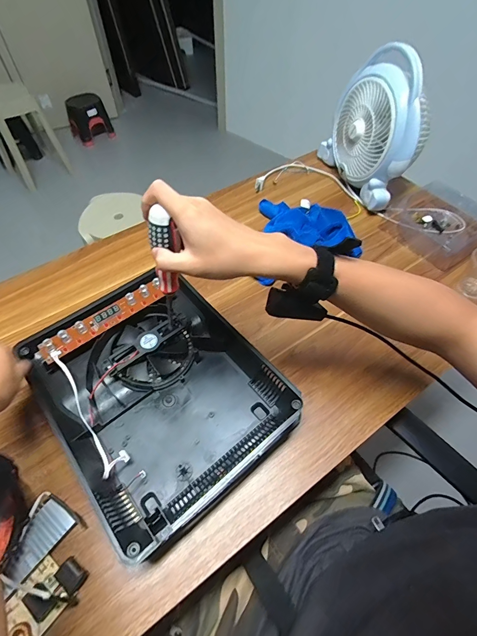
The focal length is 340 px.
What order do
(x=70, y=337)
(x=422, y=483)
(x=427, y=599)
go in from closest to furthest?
(x=427, y=599), (x=70, y=337), (x=422, y=483)

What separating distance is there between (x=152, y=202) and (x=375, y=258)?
1.591 feet

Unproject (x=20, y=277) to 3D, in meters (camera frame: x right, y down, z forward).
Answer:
(-0.412, -0.076, 0.640)

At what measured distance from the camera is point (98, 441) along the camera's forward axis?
0.44 m

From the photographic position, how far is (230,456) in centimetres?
44.5

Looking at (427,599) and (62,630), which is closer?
(427,599)

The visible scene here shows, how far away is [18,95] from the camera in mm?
1817

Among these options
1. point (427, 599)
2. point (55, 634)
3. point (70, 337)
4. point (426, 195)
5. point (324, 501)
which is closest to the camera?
point (427, 599)

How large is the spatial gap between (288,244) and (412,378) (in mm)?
310

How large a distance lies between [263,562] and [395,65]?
2.923ft

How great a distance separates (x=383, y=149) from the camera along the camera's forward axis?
0.69 m

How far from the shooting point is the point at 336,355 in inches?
20.94

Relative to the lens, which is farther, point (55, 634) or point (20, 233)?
point (20, 233)

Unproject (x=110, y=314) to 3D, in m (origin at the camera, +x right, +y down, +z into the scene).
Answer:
(-0.198, -0.006, 0.523)

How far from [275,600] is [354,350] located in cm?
35.9

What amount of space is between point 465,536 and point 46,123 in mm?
2445

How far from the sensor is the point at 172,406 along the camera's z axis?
47.6 cm

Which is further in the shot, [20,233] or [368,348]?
[20,233]

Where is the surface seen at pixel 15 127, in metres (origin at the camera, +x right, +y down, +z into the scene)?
(-1.348, -1.148, 2.046)

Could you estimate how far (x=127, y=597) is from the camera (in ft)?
1.23

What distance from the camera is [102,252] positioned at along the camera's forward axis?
65.8cm

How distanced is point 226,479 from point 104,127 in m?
2.64

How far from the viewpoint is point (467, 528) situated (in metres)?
0.31
